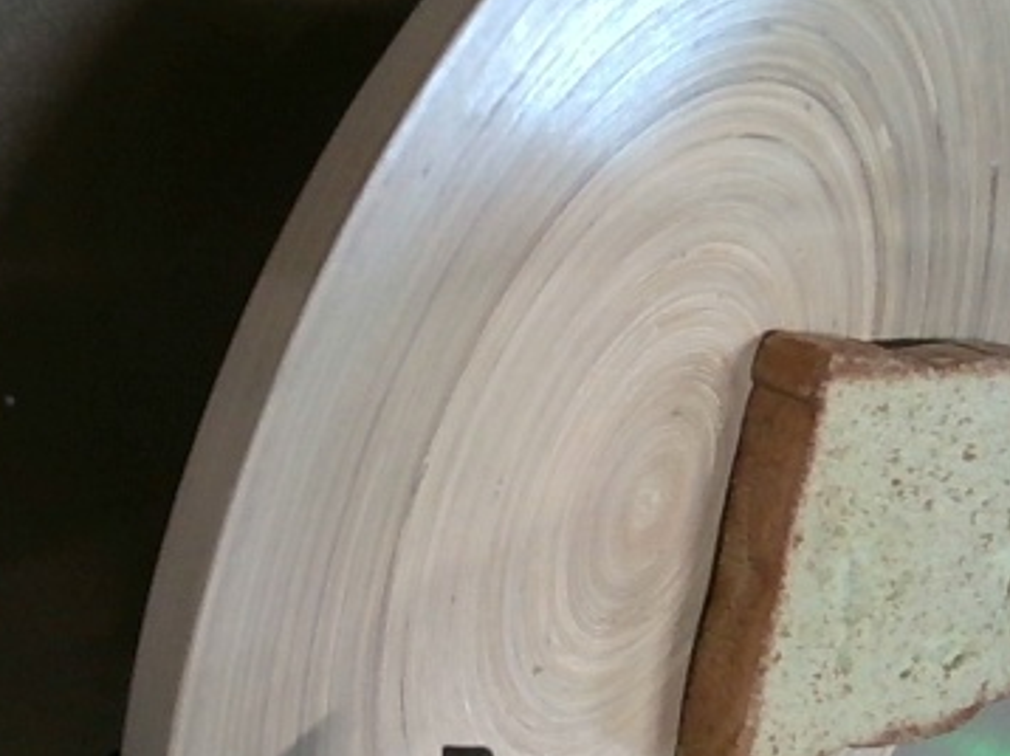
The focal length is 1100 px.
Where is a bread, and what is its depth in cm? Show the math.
Position in the image: (918, 489)
Endpoints: (864, 745), (949, 342)
Size in pixels = √((949 - 864)² + (745 - 342)²) = 412 px
True size ≈ 10.9 cm
Depth = focal length × true size / size in pixels = 1100 × 10.9 / 412 = 29.1 cm
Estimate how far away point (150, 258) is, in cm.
14.8
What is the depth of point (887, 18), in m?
0.221
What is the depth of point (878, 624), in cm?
27.8
